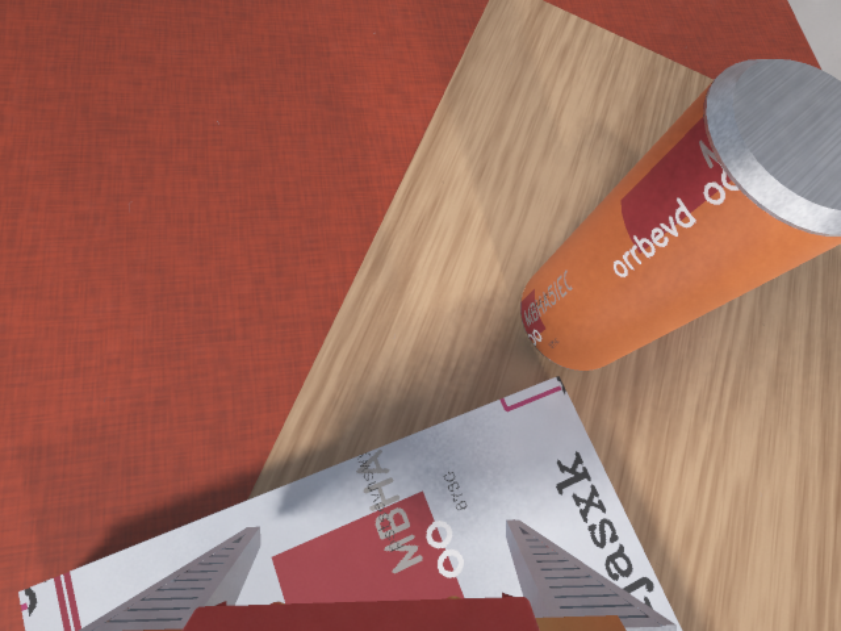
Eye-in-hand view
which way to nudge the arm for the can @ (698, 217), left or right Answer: I'm going with right.
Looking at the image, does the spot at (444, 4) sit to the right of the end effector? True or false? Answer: True.
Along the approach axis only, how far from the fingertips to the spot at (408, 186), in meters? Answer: 0.107 meters or so.
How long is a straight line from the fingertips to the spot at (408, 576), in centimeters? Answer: Close to 2.6 centimeters.
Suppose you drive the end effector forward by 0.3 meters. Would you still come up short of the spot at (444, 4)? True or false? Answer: False.
